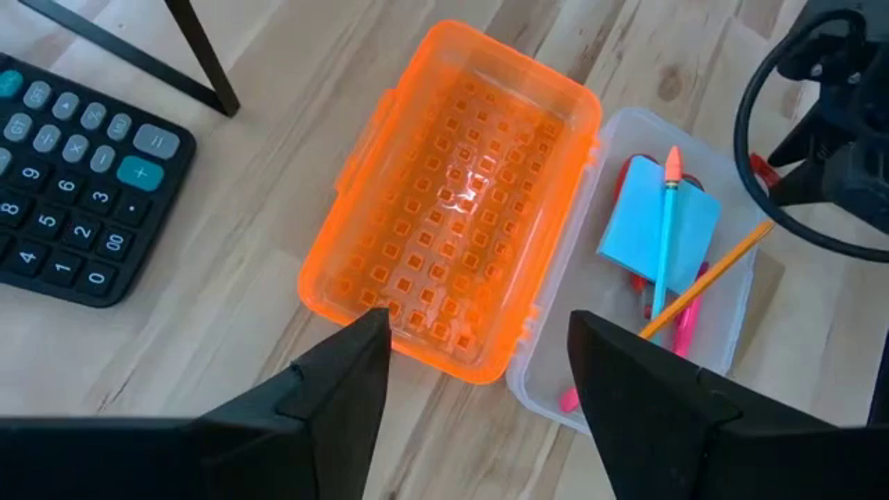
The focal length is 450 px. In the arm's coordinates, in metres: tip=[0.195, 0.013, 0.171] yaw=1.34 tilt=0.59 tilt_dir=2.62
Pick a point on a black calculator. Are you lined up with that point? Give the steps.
Black calculator: pixel (97, 157)
Spot straight below the gripper: (412, 344)
Gap right in the picture ~ -0.187 m
Gap up in the picture ~ 0.107 m
Picture right, in the arm's axes = (cos(yaw), sin(yaw)) = (cos(1.34), sin(1.34)) = (0.229, 0.973)
Picture up, in the arm's axes = (-sin(yaw), cos(yaw)) = (-0.973, 0.229)
Move = gap right * picture right + gap up * picture up = -0.187 * (0.229, 0.973) + 0.107 * (-0.973, 0.229) = (-0.147, -0.157) m
Target = tip + move = (0.195, 0.013) + (-0.147, -0.157) = (0.048, -0.144) m
Length of the move = sqrt((-0.147)**2 + (-0.157)**2) = 0.215 m
Lined up (within 0.02 m)? 0.215 >= 0.02, so no
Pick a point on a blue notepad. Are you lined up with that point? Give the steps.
Blue notepad: pixel (631, 240)
Spot straight below the gripper: (412, 344)
Gap right in the picture ~ 0.149 m
Gap up in the picture ~ 0.069 m
Picture right, in the arm's axes = (cos(yaw), sin(yaw)) = (cos(1.34), sin(1.34)) = (0.229, 0.973)
Picture up, in the arm's axes = (-sin(yaw), cos(yaw)) = (-0.973, 0.229)
Move = gap right * picture right + gap up * picture up = 0.149 * (0.229, 0.973) + 0.069 * (-0.973, 0.229) = (-0.033, 0.161) m
Target = tip + move = (0.195, 0.013) + (-0.033, 0.161) = (0.162, 0.174) m
Length of the move = sqrt((-0.033)**2 + 0.161**2) = 0.164 m
Lined up (within 0.02 m)? 0.164 >= 0.02, so no
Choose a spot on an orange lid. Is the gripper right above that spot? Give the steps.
Orange lid: pixel (459, 185)
Spot straight below the gripper: (412, 344)
Gap right in the picture ~ 0.034 m
Gap up in the picture ~ 0.111 m
Picture right, in the arm's axes = (cos(yaw), sin(yaw)) = (cos(1.34), sin(1.34)) = (0.229, 0.973)
Picture up, in the arm's axes = (-sin(yaw), cos(yaw)) = (-0.973, 0.229)
Move = gap right * picture right + gap up * picture up = 0.034 * (0.229, 0.973) + 0.111 * (-0.973, 0.229) = (-0.100, 0.059) m
Target = tip + move = (0.195, 0.013) + (-0.100, 0.059) = (0.095, 0.072) m
Length of the move = sqrt((-0.100)**2 + 0.059**2) = 0.116 m
Lined up (within 0.02 m)? 0.116 >= 0.02, so no
